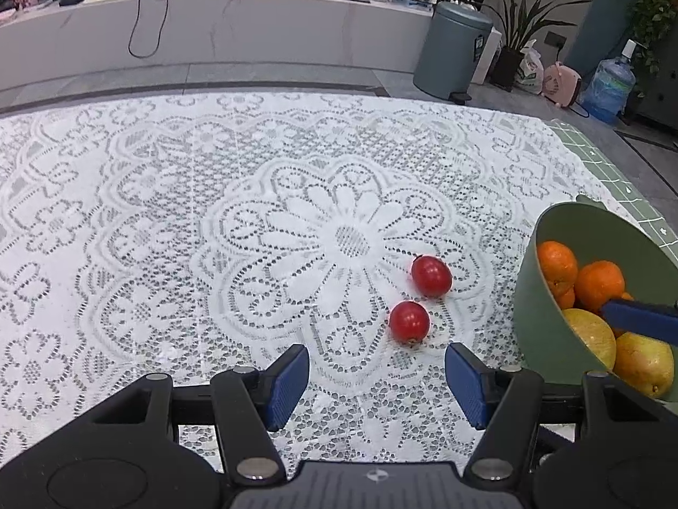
Q: Which way would a fan aimed from the red cherry tomato at (432, 277) at the yellow-green fruit at (589, 328) push the air, right or left as seen by the camera? Return JSON.
A: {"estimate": "right"}
Q: Relative to the grey bin at (459, 31), is steering to the right a move away from or toward it? Return JSON.
A: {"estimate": "toward"}
Q: To make the red cherry tomato at (432, 277) bump the yellow-green fruit at (589, 328) by a sideways shove, should the shove go leftward or rightward, as the camera sees it? Return JSON.
A: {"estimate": "rightward"}
Q: If you read the photo like a line of English text, does the green bowl at (595, 234) come after or before the middle? Return JSON.
A: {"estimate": "after"}
Q: Which half of the photo could you skip when looking for the grey bin at (459, 31), right or left? Return JSON.
A: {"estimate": "left"}
Q: Which side of the frame, left or right, holds the green bowl at (595, 234)? Return JSON.
A: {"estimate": "right"}
